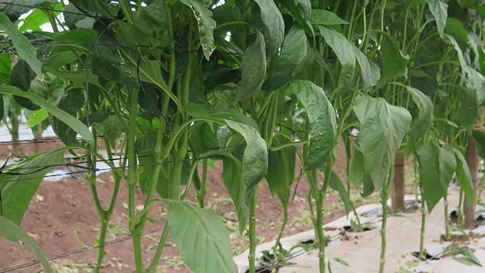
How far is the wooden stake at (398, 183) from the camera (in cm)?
231.6
